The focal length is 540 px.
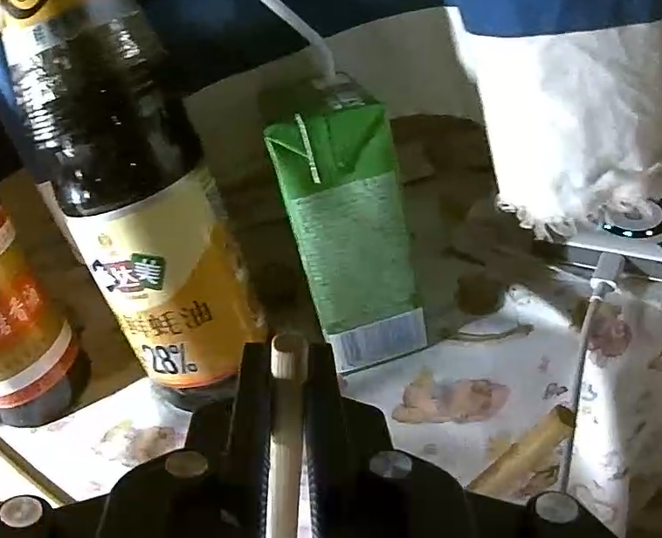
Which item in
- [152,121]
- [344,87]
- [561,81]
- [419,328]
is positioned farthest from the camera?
[419,328]

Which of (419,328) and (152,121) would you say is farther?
(419,328)

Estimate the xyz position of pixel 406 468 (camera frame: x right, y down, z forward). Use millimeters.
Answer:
(12, 32, 82)

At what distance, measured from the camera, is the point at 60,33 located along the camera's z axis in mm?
142

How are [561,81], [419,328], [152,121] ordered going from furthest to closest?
1. [419,328]
2. [152,121]
3. [561,81]

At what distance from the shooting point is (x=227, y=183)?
0.237 meters

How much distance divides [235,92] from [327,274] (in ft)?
0.297

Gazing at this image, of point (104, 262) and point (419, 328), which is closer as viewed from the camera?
point (104, 262)

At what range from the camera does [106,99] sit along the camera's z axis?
6.21 inches

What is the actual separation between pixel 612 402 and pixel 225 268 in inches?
7.03

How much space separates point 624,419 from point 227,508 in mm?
217

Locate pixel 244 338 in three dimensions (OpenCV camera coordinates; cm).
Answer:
(-3.4, 2.8, 21.4)

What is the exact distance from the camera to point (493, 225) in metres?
0.266

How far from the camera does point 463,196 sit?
28.4cm

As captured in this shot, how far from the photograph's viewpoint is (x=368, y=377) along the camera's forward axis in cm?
22.2

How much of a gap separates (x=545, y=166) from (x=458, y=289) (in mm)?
118

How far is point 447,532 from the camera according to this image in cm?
6.7

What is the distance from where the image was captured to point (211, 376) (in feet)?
0.697

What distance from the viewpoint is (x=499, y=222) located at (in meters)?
0.266

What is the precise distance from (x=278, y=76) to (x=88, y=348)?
17.1cm

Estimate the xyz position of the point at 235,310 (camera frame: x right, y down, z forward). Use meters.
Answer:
(-0.037, 0.016, 0.208)

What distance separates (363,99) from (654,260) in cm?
14.7

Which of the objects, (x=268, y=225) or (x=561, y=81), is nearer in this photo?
(x=561, y=81)
